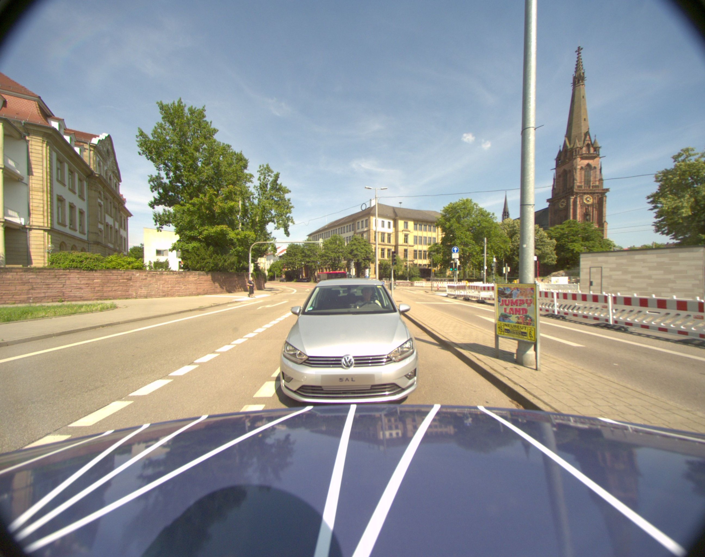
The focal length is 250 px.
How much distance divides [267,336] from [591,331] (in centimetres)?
1020

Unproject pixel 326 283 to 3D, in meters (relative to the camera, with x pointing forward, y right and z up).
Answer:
(54.49, -6.08, -0.55)

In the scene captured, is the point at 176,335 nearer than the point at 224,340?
No

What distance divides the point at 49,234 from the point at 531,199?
37.0 meters

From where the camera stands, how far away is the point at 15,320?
902cm

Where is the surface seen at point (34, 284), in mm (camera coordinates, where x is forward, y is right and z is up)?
(15083, -19465, -176)

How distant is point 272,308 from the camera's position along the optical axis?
49.2 ft

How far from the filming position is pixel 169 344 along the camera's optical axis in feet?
22.3

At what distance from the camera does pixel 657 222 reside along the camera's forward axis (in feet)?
120

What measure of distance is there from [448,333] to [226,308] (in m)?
14.0

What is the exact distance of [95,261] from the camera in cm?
1747

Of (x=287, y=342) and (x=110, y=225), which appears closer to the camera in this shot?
(x=287, y=342)

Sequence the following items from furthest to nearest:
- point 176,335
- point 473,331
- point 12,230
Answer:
point 12,230
point 176,335
point 473,331

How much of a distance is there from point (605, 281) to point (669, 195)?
41467 millimetres

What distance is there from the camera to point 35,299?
1511 cm

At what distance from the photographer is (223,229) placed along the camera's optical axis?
23189 mm

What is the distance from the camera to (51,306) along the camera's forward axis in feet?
43.9

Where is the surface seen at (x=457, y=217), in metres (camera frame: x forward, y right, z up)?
(57.25, 24.07, 14.73)

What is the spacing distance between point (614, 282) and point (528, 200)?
1292cm

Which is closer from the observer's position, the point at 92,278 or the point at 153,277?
the point at 92,278

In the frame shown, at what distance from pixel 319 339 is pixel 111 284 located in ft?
73.5

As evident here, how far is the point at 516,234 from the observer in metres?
60.3

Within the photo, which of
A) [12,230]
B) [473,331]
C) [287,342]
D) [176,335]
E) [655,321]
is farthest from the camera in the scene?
[12,230]
